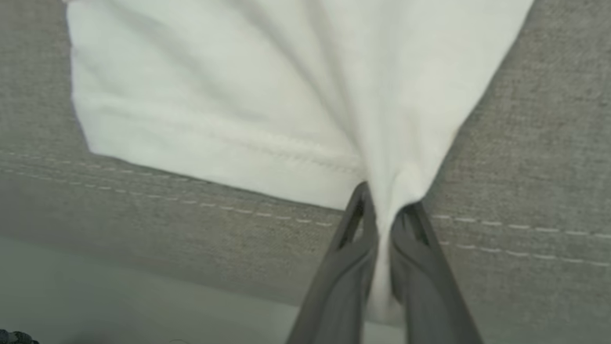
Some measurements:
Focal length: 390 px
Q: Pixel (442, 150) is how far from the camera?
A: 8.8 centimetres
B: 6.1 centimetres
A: A: 8.8 centimetres
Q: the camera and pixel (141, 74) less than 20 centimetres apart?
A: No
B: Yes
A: B: Yes
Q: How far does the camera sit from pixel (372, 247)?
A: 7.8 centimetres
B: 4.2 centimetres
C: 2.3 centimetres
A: A: 7.8 centimetres
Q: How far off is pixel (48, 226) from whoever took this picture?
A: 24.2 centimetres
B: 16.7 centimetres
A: B: 16.7 centimetres
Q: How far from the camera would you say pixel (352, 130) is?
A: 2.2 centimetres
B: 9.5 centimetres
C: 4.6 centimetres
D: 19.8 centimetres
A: B: 9.5 centimetres
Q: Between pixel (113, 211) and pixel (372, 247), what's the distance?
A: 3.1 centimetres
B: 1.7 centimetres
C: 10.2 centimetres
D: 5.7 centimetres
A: C: 10.2 centimetres
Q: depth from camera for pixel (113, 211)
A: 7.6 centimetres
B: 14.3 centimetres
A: B: 14.3 centimetres
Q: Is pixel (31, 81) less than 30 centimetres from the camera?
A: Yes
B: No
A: A: Yes
